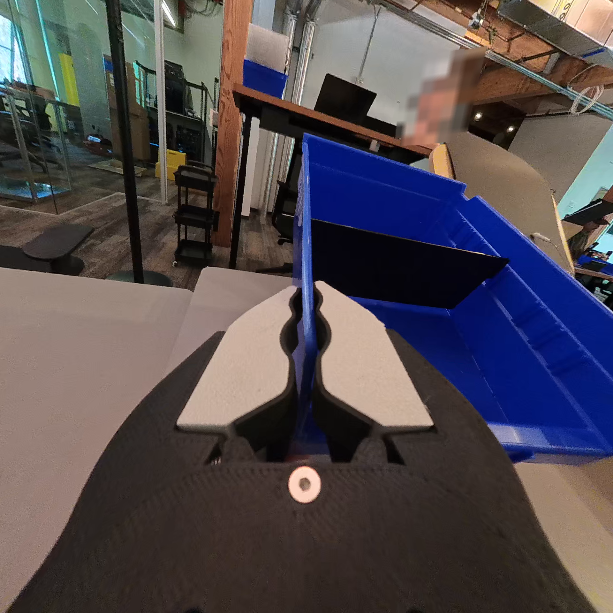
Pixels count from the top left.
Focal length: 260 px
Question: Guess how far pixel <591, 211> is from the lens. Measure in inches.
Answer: Approximately 82.0 in

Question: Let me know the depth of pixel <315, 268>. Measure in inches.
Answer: Approximately 9.2 in

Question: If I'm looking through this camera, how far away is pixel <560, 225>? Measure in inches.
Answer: Approximately 20.8 in

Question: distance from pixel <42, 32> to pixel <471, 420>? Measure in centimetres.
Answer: Approximately 608.5 cm

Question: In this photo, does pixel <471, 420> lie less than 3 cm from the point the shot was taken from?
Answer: No

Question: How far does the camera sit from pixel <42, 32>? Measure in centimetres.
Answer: Approximately 340.5 cm

